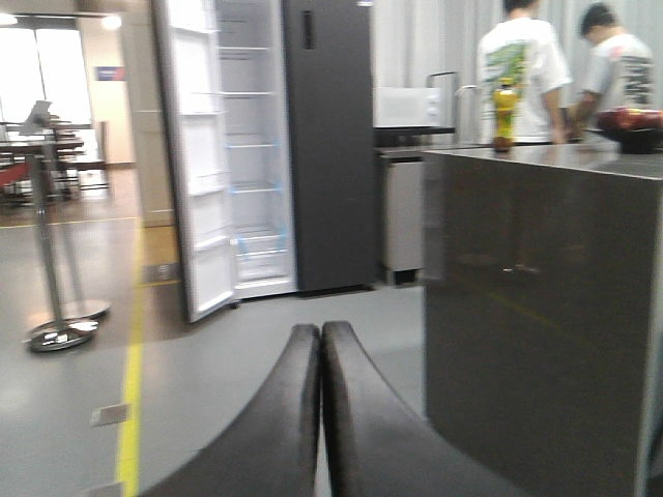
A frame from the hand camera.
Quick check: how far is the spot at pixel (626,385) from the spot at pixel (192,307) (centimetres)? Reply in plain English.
distance from the spot at pixel (626,385) to the spot at pixel (192,307) is roughly 189 centimetres

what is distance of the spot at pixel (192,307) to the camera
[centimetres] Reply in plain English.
The spot at pixel (192,307) is at a depth of 243 centimetres.

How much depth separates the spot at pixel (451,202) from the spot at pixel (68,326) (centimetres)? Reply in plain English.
Along the optical axis, the spot at pixel (68,326) is offset behind the spot at pixel (451,202) by 106 centimetres.

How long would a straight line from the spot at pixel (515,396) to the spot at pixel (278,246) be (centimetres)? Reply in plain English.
The straight-line distance between the spot at pixel (515,396) and the spot at pixel (278,246) is 180 centimetres.

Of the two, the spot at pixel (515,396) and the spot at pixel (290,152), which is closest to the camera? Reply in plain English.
Between the spot at pixel (515,396) and the spot at pixel (290,152), the one closer to the camera is the spot at pixel (515,396).

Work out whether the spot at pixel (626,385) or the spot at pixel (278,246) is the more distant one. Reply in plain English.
Out of the spot at pixel (626,385) and the spot at pixel (278,246), the one further from the camera is the spot at pixel (278,246).

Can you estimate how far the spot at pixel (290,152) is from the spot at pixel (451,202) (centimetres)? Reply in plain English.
As the crow flies, the spot at pixel (451,202) to the spot at pixel (290,152) is 145 centimetres.

